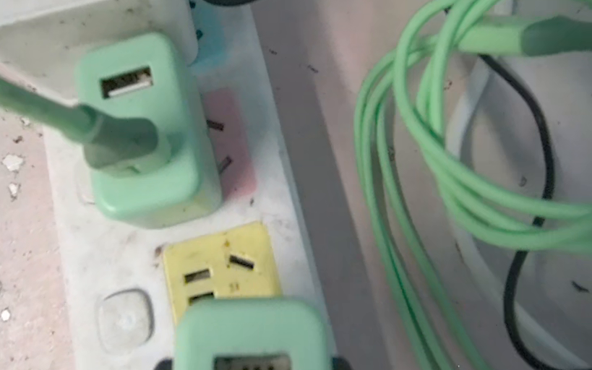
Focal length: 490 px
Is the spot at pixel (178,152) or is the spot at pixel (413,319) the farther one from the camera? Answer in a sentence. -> The spot at pixel (413,319) is further.
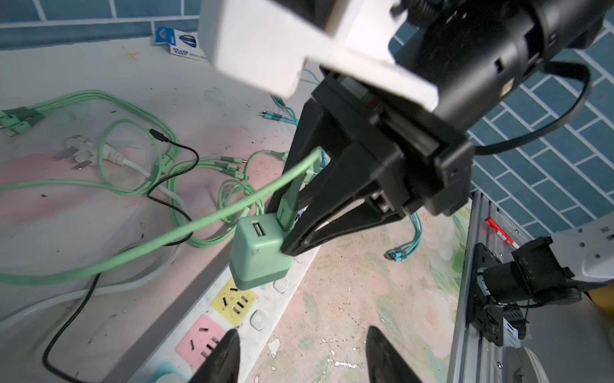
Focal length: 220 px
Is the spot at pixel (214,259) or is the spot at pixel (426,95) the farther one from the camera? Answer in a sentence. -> The spot at pixel (214,259) is further.
